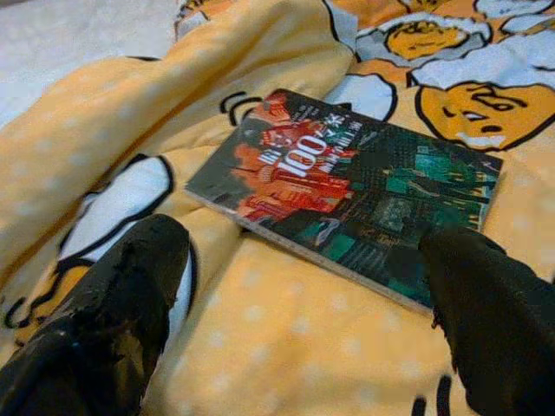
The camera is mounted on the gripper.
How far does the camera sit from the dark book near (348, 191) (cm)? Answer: The camera is 25.3 centimeters from the dark book near (348, 191).
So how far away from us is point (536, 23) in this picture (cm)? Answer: 48.0 centimeters from the camera.
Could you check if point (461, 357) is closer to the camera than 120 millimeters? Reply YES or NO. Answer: YES
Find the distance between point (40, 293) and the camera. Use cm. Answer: Maybe 25.5 centimeters.
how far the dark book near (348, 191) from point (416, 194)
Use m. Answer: Somewhere around 0.047 meters.
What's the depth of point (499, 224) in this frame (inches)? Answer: The camera is 9.2 inches from point (499, 224).
